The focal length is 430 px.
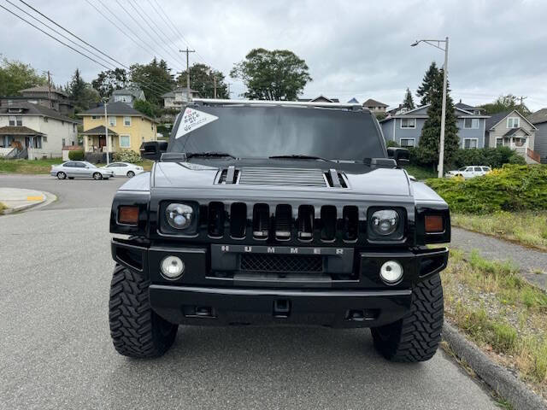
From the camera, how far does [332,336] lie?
3.85 metres

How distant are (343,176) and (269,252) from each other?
0.84 meters

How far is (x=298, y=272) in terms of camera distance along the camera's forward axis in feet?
8.45

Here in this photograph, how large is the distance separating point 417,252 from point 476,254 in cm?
411

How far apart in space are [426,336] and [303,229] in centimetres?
127

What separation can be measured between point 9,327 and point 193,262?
2523mm

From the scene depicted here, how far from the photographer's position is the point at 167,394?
110 inches

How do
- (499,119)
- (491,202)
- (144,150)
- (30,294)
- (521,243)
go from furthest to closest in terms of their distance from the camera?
(499,119) → (491,202) → (521,243) → (30,294) → (144,150)

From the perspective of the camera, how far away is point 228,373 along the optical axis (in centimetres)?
309

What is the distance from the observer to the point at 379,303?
8.26ft

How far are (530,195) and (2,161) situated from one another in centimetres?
4666

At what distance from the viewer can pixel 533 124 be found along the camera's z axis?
2371 inches

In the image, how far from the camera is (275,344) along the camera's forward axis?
142 inches

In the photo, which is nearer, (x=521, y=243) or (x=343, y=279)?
(x=343, y=279)

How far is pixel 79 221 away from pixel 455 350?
9.94 meters

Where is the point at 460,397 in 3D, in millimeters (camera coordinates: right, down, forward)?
(1237, 1276, 2859)

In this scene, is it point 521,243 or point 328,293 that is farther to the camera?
point 521,243

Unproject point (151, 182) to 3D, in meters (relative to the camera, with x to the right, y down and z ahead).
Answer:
(-0.78, -0.14, 2.76)

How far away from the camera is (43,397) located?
107 inches

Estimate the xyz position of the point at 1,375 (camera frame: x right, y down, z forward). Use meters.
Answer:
(-1.89, 1.19, 3.00)

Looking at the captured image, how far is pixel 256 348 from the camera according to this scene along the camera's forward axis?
3.52m

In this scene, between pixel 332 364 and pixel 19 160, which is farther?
pixel 19 160

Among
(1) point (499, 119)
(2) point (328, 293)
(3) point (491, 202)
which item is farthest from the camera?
(1) point (499, 119)
